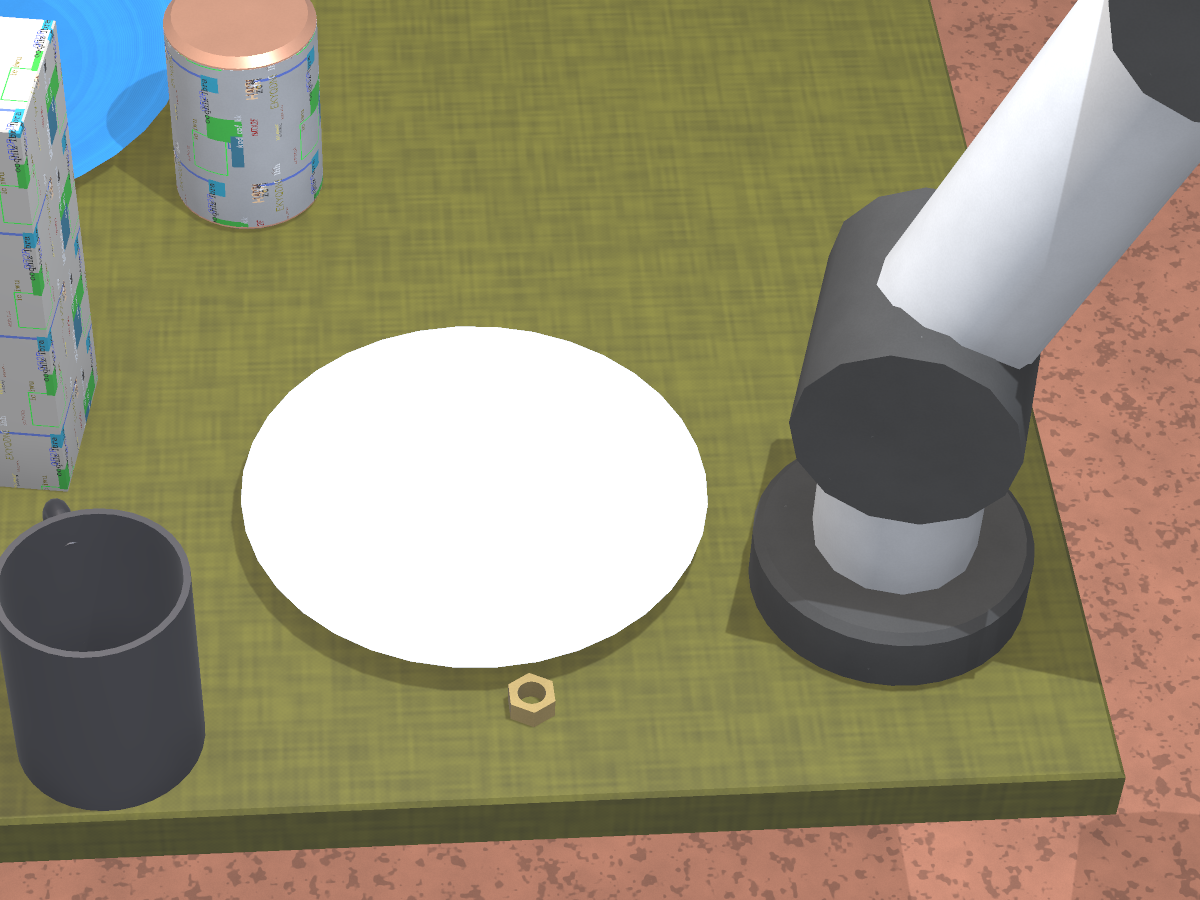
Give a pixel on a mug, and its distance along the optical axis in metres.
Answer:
[109,698], 1.203 metres

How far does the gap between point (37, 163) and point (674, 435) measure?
323mm

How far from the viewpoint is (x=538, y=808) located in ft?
4.171

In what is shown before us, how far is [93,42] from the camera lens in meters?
1.594

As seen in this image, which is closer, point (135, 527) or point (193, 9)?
point (135, 527)

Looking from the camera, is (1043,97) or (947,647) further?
(947,647)

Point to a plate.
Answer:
(474, 497)

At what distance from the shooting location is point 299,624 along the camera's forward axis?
1.329 metres

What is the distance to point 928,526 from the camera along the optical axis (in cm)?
127.8

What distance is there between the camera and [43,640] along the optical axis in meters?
1.273

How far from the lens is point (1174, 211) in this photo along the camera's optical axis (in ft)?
8.092

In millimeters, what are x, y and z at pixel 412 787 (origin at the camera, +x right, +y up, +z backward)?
(-79, -143, -1269)

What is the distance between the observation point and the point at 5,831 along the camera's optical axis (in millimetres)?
1253

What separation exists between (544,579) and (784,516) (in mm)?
111

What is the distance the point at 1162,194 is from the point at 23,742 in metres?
0.514

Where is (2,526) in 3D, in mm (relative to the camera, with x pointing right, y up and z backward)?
(-271, -35, -1362)

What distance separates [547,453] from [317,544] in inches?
4.81

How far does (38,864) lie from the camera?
197.5 cm

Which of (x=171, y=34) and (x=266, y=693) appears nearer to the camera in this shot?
(x=266, y=693)
